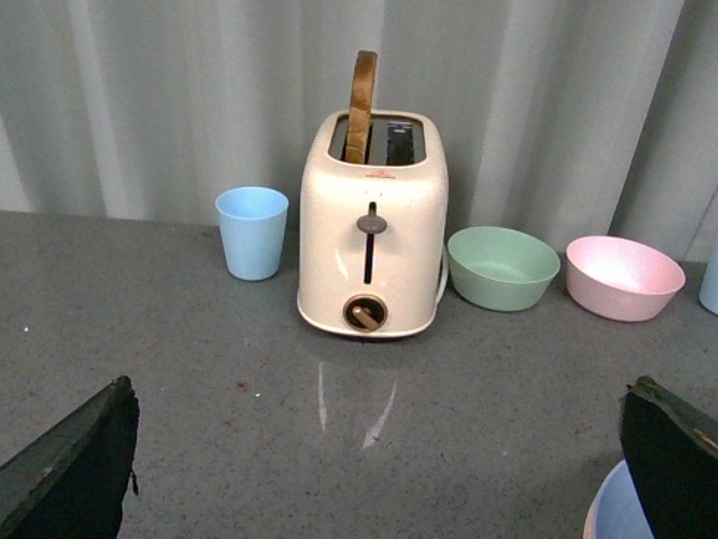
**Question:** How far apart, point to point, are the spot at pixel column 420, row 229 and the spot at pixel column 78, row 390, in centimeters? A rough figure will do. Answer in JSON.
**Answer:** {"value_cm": 31}

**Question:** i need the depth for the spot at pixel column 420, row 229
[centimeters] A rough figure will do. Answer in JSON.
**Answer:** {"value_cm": 49}

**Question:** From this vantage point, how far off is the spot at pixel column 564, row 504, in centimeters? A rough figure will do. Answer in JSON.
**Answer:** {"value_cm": 42}

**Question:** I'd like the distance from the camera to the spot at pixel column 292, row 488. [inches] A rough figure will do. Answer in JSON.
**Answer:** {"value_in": 16}

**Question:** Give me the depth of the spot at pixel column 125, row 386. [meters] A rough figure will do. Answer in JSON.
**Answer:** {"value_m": 0.10}

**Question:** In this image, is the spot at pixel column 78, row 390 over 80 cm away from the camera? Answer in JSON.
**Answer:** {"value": false}

